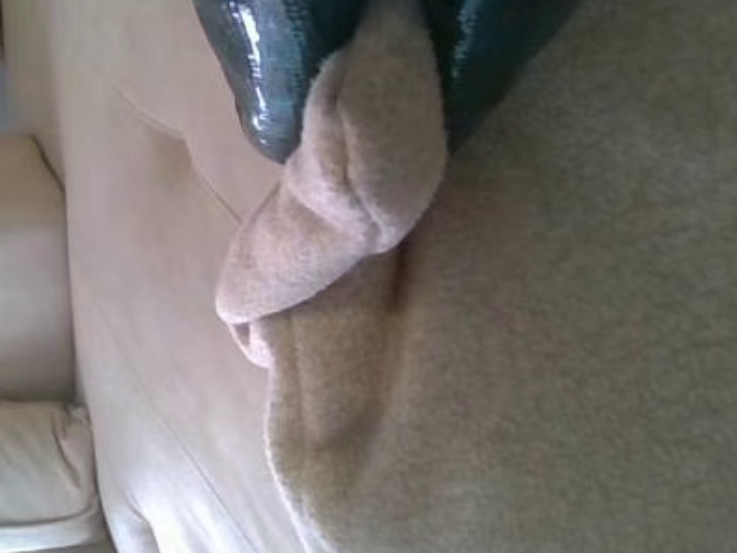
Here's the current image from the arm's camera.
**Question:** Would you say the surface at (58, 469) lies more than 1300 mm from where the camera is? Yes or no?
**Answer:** no

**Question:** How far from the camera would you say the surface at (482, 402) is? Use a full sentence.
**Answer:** The picture puts the surface at (482, 402) at a depth of 101 mm.

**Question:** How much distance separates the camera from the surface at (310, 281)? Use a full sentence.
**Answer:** The camera is separated from the surface at (310, 281) by 94 mm.

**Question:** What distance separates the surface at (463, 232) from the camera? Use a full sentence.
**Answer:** Looking through the camera, the surface at (463, 232) is about 97 mm away.

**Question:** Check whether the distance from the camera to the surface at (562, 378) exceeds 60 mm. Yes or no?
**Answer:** yes

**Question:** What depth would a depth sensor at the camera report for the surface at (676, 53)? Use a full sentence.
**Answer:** The camera is separated from the surface at (676, 53) by 83 mm.

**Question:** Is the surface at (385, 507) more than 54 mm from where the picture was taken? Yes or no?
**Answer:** yes

